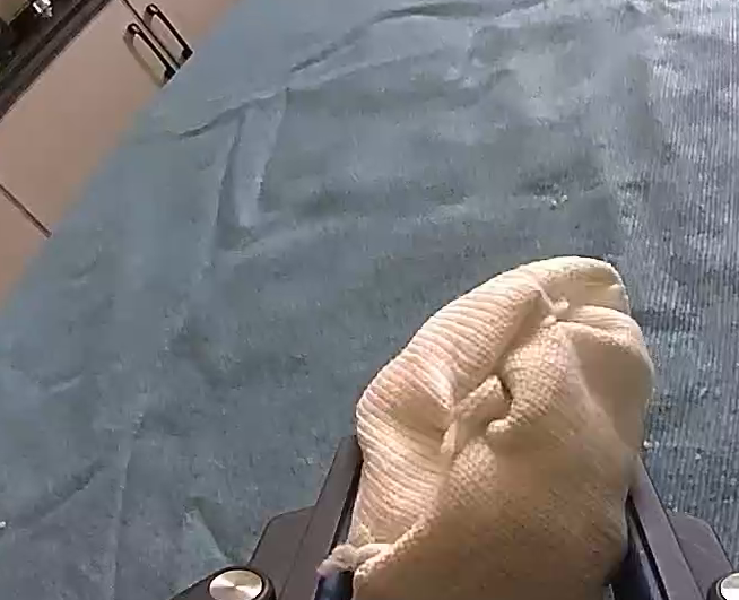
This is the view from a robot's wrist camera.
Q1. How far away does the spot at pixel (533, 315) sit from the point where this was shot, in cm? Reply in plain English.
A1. The camera is separated from the spot at pixel (533, 315) by 10.3 cm.

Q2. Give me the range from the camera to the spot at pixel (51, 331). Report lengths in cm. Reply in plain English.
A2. The spot at pixel (51, 331) lies at roughly 33.3 cm from the camera.

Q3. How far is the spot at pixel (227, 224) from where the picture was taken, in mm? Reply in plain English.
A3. The range from the camera to the spot at pixel (227, 224) is 291 mm.

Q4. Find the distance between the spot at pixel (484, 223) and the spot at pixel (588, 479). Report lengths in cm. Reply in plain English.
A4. The actual distance between the spot at pixel (484, 223) and the spot at pixel (588, 479) is close to 12.5 cm.

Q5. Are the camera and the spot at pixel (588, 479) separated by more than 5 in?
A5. No

